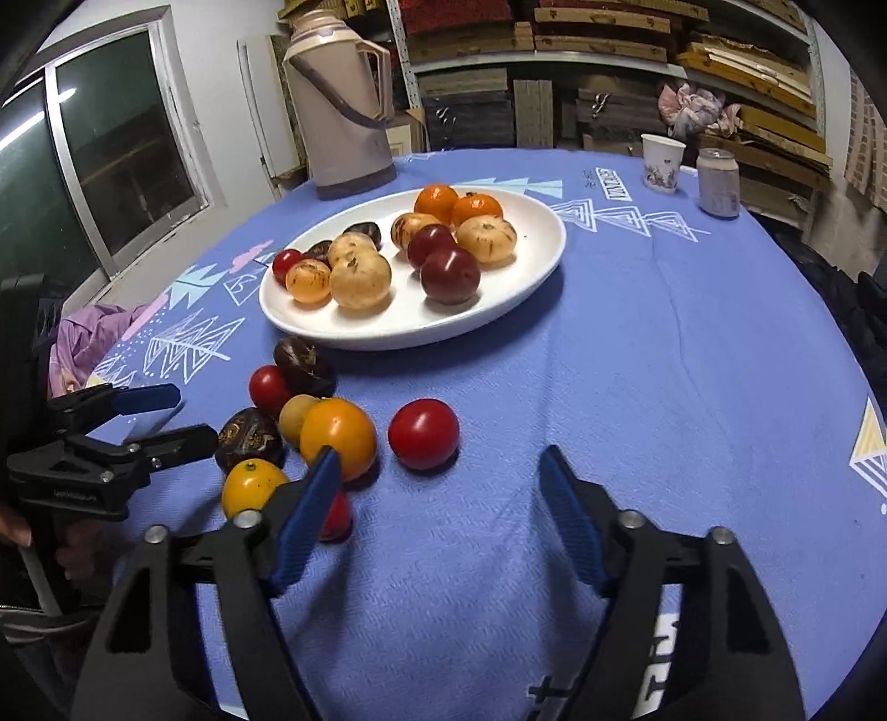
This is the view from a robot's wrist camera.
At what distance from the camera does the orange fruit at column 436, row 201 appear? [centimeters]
roughly 29.5 centimeters

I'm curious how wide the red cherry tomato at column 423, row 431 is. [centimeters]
roughly 3.2 centimeters

